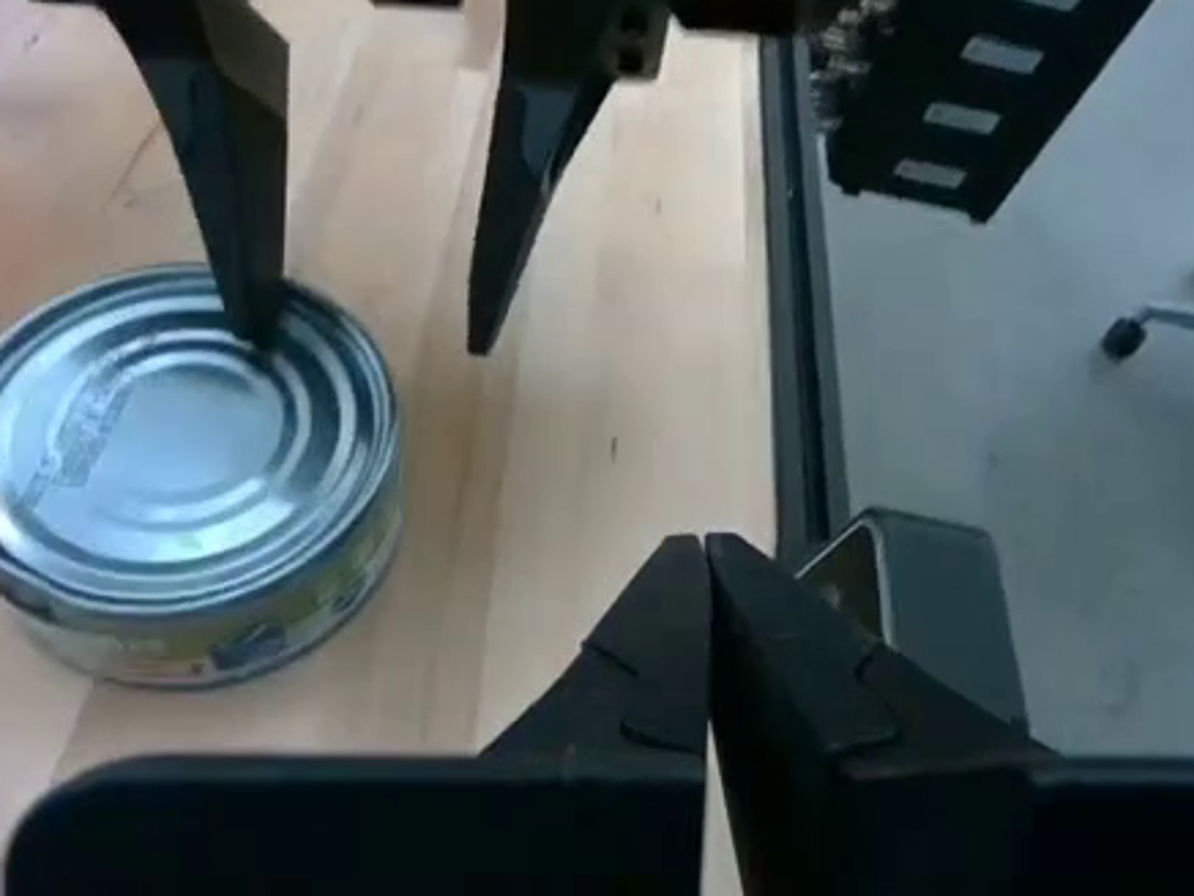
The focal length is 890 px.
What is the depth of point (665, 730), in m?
0.06
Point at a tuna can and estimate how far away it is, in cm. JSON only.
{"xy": [165, 463], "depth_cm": 16.3}
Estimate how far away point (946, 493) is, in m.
1.32
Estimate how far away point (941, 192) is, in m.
0.59
